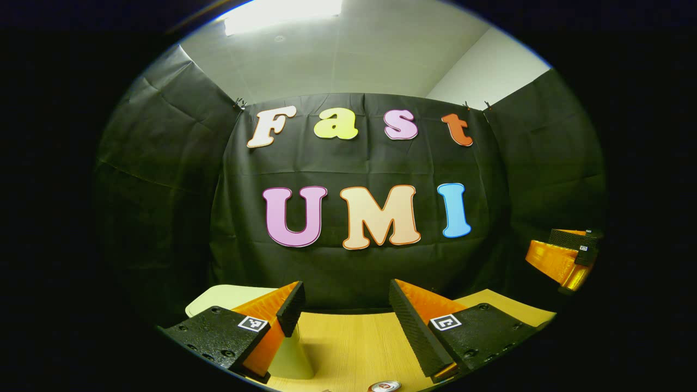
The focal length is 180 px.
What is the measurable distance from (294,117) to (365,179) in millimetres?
568

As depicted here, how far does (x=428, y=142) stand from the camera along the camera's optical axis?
0.76 m

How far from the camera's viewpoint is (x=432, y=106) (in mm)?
819

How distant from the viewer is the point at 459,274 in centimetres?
61.9

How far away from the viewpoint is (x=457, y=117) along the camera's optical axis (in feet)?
2.58

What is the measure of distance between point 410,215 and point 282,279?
0.67 meters

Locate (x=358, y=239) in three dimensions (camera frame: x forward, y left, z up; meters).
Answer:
(0.687, -0.039, -0.197)

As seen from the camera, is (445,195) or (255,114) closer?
(445,195)

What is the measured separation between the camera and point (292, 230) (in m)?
0.71

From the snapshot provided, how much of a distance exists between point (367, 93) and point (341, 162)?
1.833 ft

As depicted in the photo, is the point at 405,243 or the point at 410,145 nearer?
the point at 405,243

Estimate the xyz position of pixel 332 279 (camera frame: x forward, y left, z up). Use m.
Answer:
(0.671, 0.068, -0.402)

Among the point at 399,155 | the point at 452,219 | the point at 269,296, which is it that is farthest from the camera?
the point at 399,155

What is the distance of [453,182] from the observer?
0.70 metres

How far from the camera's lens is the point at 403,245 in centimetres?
67.6

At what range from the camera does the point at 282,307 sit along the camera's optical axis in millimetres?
84

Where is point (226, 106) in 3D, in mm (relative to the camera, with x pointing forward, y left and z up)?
(695, 728, 619)

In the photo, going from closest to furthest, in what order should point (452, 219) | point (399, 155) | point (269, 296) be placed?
point (269, 296) → point (452, 219) → point (399, 155)

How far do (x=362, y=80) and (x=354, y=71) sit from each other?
0.20 metres

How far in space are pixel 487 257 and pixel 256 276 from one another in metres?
1.16

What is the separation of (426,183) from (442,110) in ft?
1.90

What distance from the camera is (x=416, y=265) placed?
65.6 centimetres
